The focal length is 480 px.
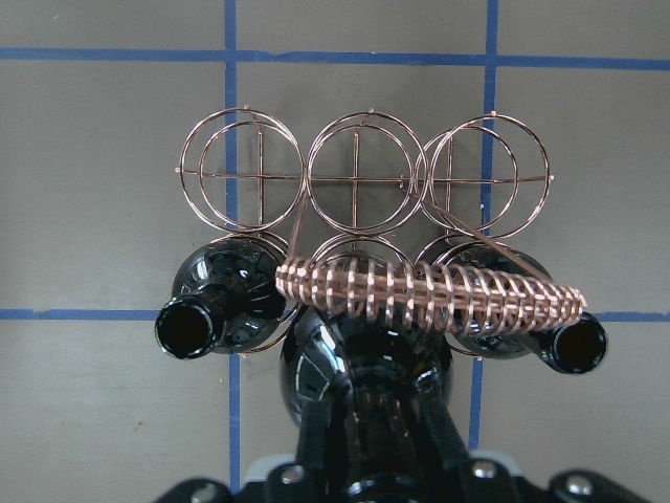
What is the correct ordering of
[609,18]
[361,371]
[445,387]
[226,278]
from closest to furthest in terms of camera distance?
[361,371], [445,387], [226,278], [609,18]

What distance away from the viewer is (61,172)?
0.44 m

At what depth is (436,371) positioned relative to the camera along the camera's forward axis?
18.0cm

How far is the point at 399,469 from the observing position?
0.11 m

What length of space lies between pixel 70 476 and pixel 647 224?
616 mm

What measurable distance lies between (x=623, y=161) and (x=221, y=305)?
1.348 ft

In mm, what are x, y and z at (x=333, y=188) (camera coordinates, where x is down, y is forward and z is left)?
(-56, 450, 7)

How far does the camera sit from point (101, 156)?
441 millimetres

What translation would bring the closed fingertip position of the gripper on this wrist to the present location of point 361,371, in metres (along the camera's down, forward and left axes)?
(-0.019, 0.002, 0.004)

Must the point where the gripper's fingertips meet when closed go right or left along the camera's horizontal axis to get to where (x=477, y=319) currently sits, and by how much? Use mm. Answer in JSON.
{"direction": "right", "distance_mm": 28}

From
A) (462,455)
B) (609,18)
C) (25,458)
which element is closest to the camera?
(462,455)

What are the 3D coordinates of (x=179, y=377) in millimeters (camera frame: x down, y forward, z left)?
(125, 469, 157)

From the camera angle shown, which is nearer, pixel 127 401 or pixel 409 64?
pixel 409 64

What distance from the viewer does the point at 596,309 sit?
1.549 ft

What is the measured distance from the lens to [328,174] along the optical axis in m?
0.45

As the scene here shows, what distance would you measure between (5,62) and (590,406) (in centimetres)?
64.1

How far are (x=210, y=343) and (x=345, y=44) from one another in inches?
12.80

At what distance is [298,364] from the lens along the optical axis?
0.19 m

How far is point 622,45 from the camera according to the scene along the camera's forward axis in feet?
1.45

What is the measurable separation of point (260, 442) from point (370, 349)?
35.6 cm

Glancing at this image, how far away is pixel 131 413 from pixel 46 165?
0.814 ft

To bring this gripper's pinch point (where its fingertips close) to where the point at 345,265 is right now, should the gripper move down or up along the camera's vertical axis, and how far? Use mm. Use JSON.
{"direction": "up", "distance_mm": 55}

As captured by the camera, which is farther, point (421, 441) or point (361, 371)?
point (361, 371)

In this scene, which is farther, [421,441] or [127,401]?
[127,401]

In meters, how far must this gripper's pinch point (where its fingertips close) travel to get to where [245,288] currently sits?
0.14

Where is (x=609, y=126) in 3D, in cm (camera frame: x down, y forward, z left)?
(-11.4, 45.0, -25.1)

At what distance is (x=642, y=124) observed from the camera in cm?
45.1
